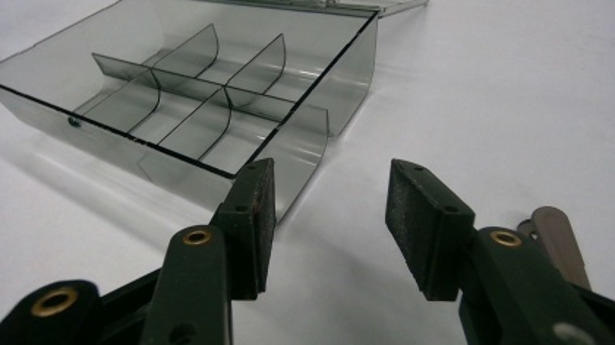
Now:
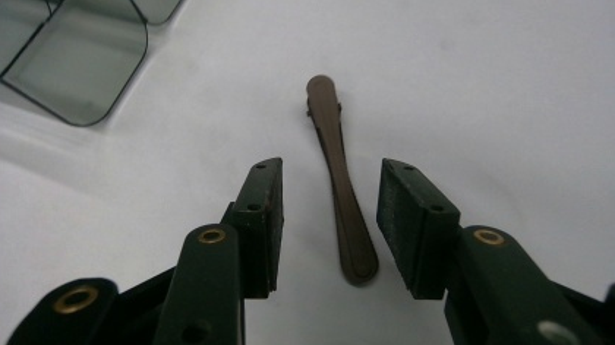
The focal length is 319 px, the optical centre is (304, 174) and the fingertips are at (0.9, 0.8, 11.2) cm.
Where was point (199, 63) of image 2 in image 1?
[376, 178]
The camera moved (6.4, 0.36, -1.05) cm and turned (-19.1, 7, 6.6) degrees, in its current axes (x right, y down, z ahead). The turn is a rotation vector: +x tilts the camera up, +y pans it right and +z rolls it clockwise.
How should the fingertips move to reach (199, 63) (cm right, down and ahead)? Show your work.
Match in image 1: (376, 178)
Lens distortion: small
Without the rotation = (376, 178) rotated by (19.1, -7, -6.6) degrees = (332, 63)
Disparity in x = 332 − 199 = 133 px
Pixels from centre = 332 − 304 = 28 px
Depth = (focal length × move right − pixels from centre × move ahead) ÷ disparity = (319 × 6.4 − 28 × (-1.05)) ÷ 133 = (2041.6 − (-29.4)) ÷ 133 = 2071 ÷ 133 = 15.6 cm
Right of the camera = (x − centre x) × depth ÷ focal length = (199 − 304) × 15.6 ÷ 319 = -5.1 cm
Down from the camera = (y − centre y) × depth ÷ focal length = (63 − 174) × 15.6 ÷ 319 = -5.4 cm
From the fingertips = (right, down, depth) − fingertips = (-5.1, -5.4, 15.6) − (0.9, 0.8, 11.2) = (-6.0, -6.2, 4.4) cm
Between the fingers? no
